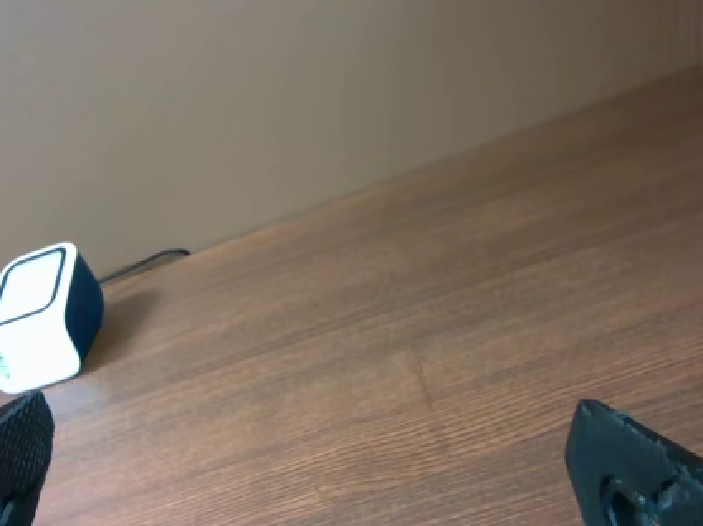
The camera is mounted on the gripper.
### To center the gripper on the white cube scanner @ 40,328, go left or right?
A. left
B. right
A. left

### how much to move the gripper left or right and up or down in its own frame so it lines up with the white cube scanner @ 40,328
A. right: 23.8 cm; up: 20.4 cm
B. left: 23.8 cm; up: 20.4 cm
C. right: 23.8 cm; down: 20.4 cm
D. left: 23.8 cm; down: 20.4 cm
D. left: 23.8 cm; down: 20.4 cm

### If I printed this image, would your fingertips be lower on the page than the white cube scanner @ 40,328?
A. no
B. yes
B. yes

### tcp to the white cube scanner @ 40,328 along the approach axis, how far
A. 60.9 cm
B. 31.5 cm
B. 31.5 cm

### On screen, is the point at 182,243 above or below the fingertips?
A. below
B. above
B. above

